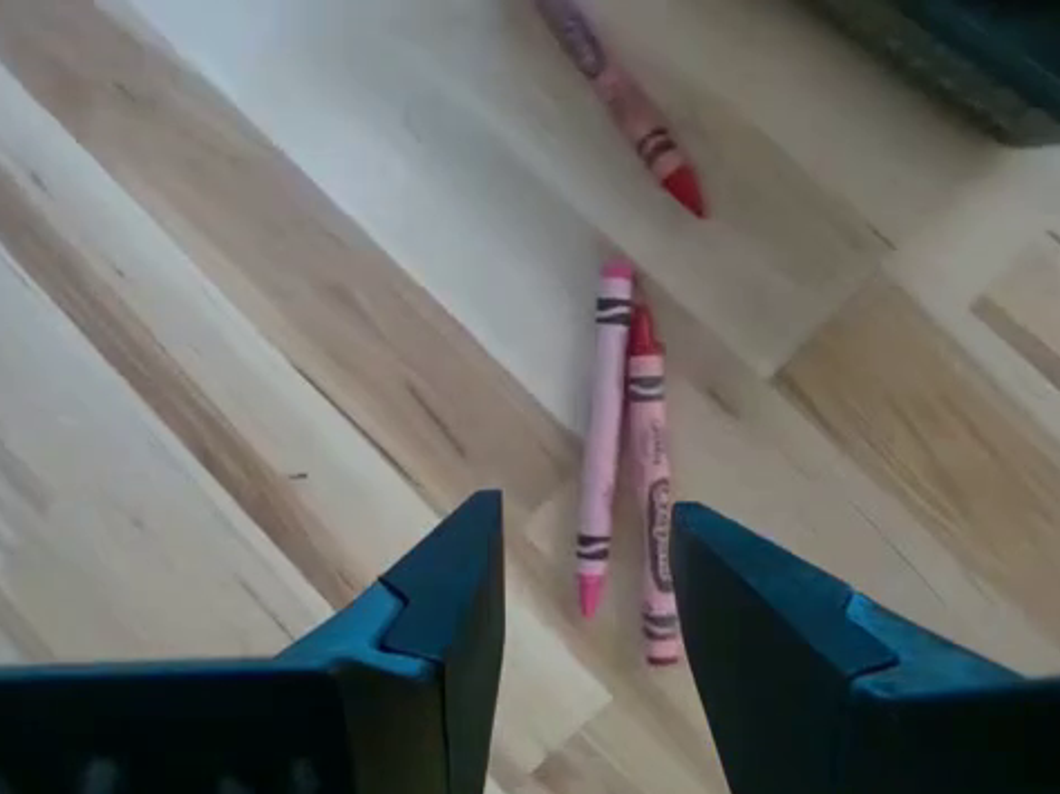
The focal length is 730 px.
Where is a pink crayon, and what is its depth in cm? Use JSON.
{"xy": [616, 289], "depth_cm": 18.5}
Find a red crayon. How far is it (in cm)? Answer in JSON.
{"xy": [636, 112], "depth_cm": 18.5}
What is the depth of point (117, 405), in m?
0.23
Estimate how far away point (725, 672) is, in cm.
8.5
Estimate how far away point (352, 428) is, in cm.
20.9
